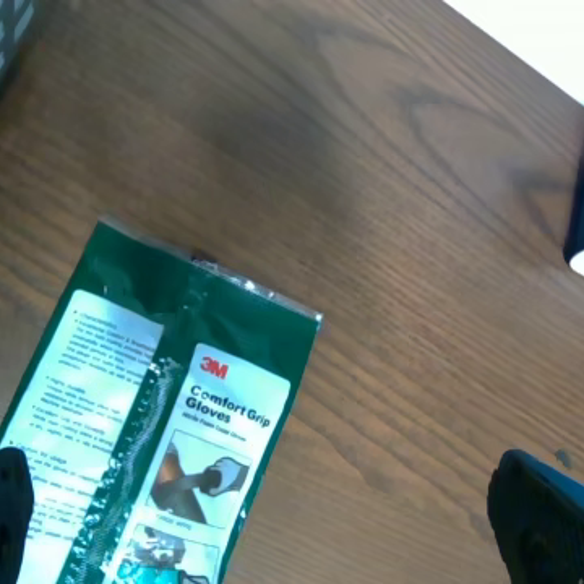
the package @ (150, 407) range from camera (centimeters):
26.6
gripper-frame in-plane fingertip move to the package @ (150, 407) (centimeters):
left 5.3; down 9.7
